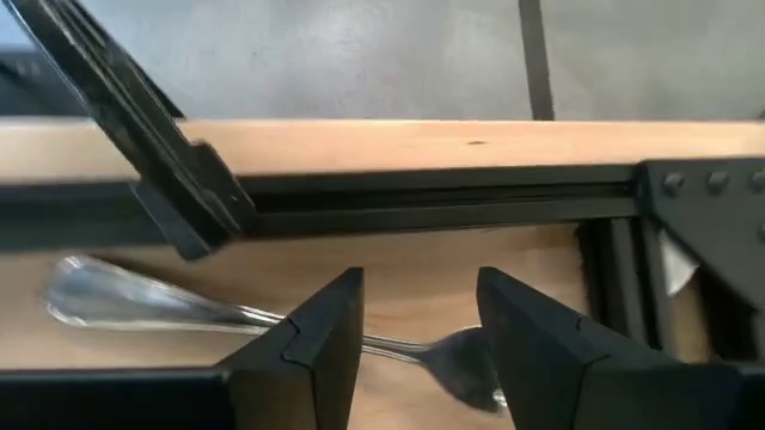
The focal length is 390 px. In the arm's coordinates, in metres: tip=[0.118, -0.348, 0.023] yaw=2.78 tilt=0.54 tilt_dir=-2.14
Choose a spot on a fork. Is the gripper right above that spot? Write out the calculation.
Fork: at (239, 321)
Spot straight below the gripper: (410, 280)
Gap right in the image ≈ -0.056 m
Gap up in the image ≈ -0.014 m
Image right, in the arm's axes = (cos(yaw), sin(yaw)) = (cos(2.78), sin(2.78)) = (-0.935, 0.354)
Image up, in the arm's axes = (-sin(yaw), cos(yaw)) = (-0.354, -0.935)
Move = gap right × image right + gap up × image up = -0.056 × (-0.935, 0.354) + (-0.014) × (-0.354, -0.935) = (0.057, -0.007) m
Goal = tip + move = (0.118, -0.348) + (0.057, -0.007) = (0.175, -0.355) m
Length of the move = √(0.057² + (-0.007)²) = 0.057 m
Lined up (within 0.02 m)? 0.057 ≥ 0.02, so no
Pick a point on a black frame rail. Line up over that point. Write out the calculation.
Black frame rail: at (417, 204)
Spot straight below the gripper: (410, 280)
Gap right in the image ≈ 0.000 m
Gap up in the image ≈ 0.025 m
Image right, in the arm's axes = (cos(yaw), sin(yaw)) = (cos(2.78), sin(2.78)) = (-0.935, 0.354)
Image up, in the arm's axes = (-sin(yaw), cos(yaw)) = (-0.354, -0.935)
Move = gap right × image right + gap up × image up = 0.000 × (-0.935, 0.354) + 0.025 × (-0.354, -0.935) = (-0.009, -0.023) m
Goal = tip + move = (0.118, -0.348) + (-0.009, -0.023) = (0.109, -0.371) m
Length of the move = √((-0.009)² + (-0.023)²) = 0.025 m
Already lined up (within 0.02 m)? 0.025 ≥ 0.02, so no
